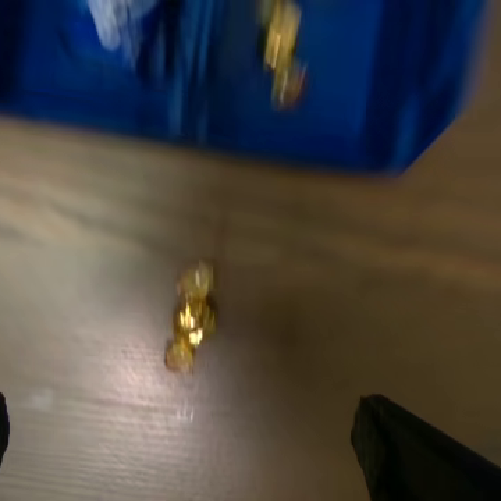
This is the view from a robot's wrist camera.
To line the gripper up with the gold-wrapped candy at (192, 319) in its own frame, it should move 1 mm right and 76 mm down.
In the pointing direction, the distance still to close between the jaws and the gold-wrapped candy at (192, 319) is 130 mm.
